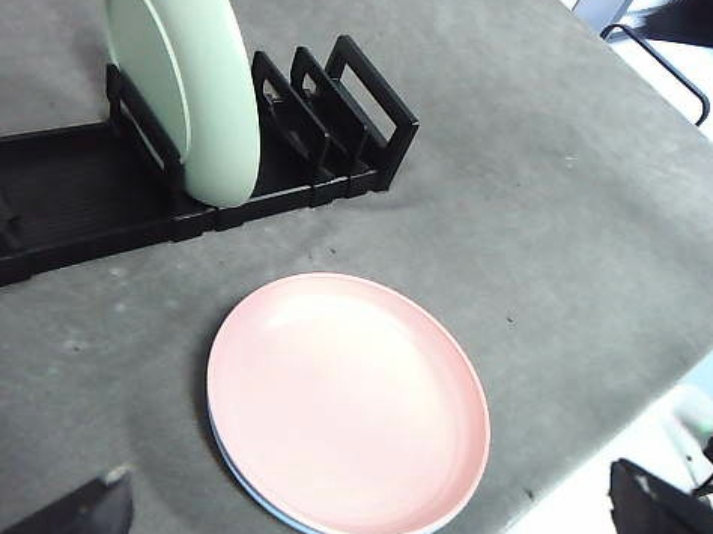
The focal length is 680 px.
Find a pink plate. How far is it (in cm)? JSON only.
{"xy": [346, 400], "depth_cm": 48.4}
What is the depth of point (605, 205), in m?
0.751
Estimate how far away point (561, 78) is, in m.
0.880
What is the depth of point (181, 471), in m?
0.422
